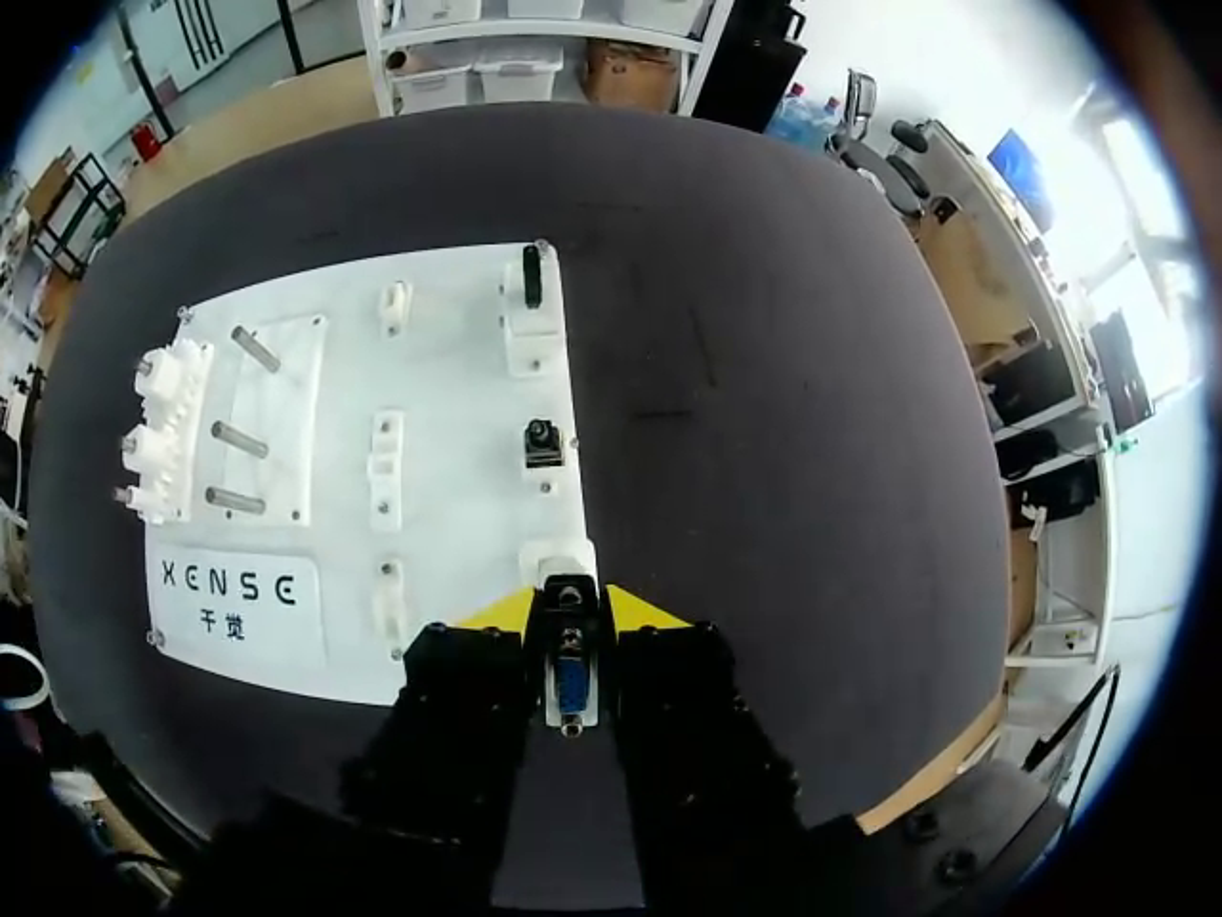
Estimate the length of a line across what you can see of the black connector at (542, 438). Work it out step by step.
Physical size ≈ 2.1 cm
Edge pixels: (541, 418), (545, 466)
Size in pixels = √((545 − 541)² + (466 − 418)²) = 48 px
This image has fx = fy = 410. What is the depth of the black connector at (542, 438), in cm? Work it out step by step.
Distance from the camera = focal length × physical size / size in pixels = 410 × 2.1 / 48 = 17.9 cm
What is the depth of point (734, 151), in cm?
30.7
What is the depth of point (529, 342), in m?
0.19
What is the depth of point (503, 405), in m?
0.20
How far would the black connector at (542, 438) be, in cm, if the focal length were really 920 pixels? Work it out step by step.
Distance from the camera = focal length × physical size / size in pixels = 920 × 2.1 / 48 = 40.2 cm
